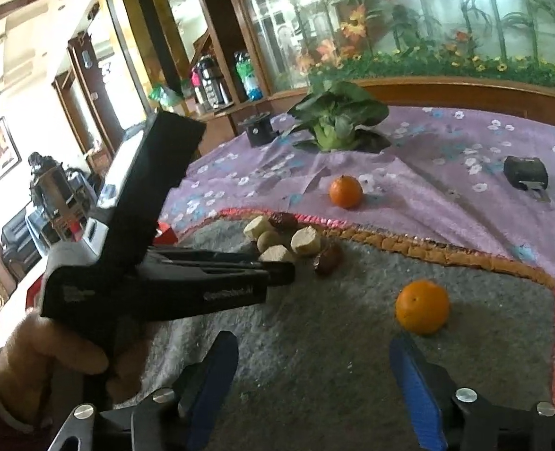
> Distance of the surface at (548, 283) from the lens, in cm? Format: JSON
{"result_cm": 13}
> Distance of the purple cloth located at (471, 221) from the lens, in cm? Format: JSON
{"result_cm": 21}
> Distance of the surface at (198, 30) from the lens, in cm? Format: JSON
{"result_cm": 210}
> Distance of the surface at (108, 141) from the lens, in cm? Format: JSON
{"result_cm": 328}
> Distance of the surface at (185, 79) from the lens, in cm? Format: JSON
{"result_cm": 203}
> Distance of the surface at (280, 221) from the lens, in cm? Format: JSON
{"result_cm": 28}
